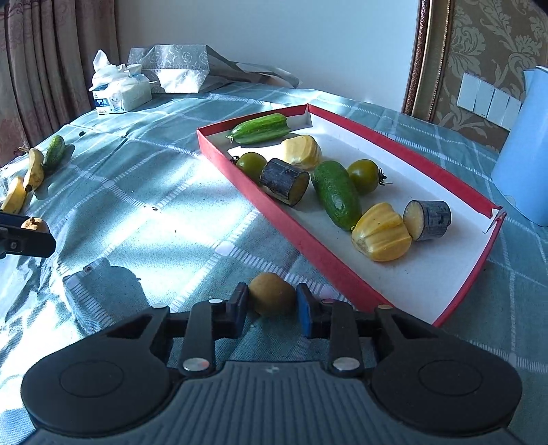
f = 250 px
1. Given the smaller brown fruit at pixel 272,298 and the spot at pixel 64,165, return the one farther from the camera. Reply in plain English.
Farther: the spot at pixel 64,165
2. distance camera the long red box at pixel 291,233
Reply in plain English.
The long red box at pixel 291,233 sits about 19.2 cm away.
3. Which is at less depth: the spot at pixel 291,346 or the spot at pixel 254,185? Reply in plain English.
Closer: the spot at pixel 291,346
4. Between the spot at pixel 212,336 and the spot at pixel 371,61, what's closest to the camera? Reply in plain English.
The spot at pixel 212,336 is closer.
